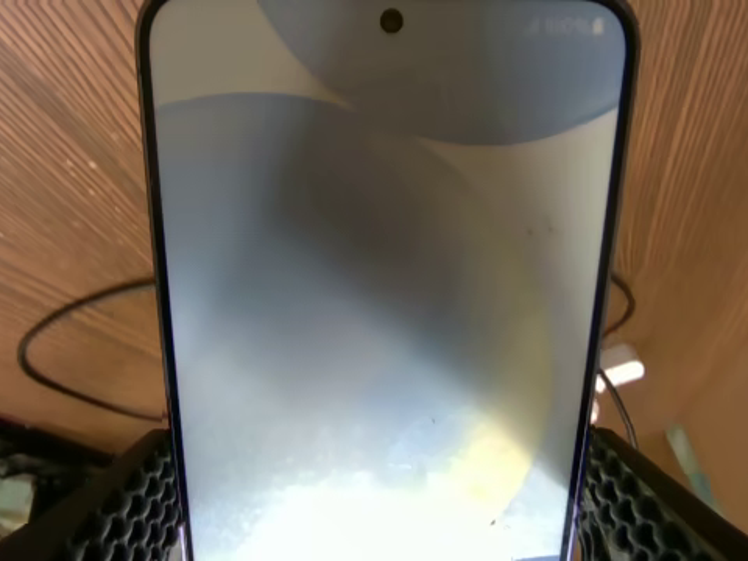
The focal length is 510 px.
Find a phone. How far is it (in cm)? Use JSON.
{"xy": [384, 137], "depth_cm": 6.5}
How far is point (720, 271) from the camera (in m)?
0.43
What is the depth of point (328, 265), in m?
0.07
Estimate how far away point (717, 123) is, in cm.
28.5
